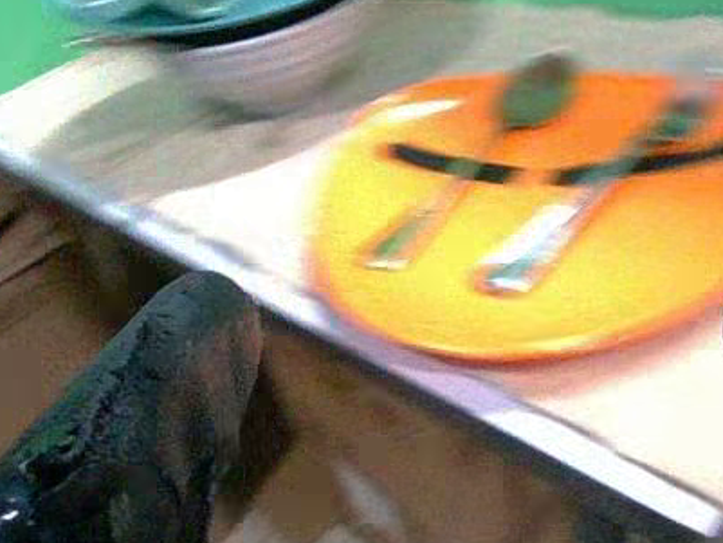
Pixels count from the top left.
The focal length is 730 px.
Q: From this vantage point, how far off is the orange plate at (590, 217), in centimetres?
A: 29.9
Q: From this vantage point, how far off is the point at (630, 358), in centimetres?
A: 24.4
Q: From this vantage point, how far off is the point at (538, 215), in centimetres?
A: 30.9
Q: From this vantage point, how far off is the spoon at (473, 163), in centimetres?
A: 35.3
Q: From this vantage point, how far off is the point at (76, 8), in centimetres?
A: 40.4
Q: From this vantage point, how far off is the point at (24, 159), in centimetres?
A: 52.9
